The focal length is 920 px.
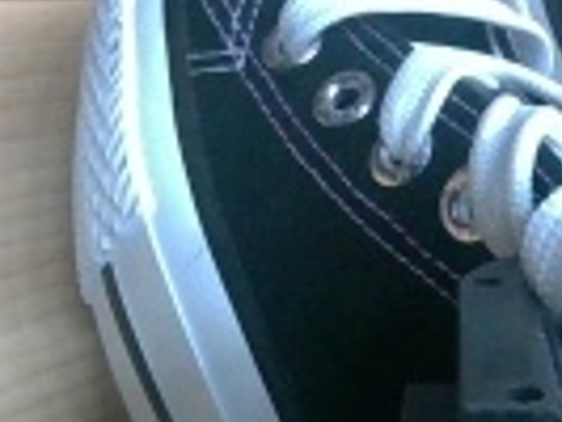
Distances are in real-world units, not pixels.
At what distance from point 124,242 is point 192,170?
0.046ft

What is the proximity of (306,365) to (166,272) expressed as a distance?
22mm

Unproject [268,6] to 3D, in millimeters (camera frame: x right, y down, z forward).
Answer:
(-1, -36, 171)

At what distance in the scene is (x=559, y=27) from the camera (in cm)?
25.1

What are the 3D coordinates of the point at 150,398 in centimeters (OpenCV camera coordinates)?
(-1.7, 2.6, 12.9)

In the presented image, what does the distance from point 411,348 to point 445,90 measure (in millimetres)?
42

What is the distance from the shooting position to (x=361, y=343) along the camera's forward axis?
0.413 feet

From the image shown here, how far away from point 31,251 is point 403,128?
7.9 centimetres

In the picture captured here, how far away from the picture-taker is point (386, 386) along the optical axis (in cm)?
12.1

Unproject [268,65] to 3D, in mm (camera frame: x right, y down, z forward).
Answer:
(-1, -24, 161)

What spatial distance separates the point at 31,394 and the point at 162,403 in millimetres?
45

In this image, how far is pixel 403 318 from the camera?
0.420 ft

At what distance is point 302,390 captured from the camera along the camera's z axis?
12.1 cm

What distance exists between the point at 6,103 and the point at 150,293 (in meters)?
0.09

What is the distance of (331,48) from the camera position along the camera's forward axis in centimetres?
16.2

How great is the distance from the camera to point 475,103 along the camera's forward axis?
14.3 cm

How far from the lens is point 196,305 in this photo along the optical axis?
123 millimetres

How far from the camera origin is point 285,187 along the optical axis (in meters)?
0.14
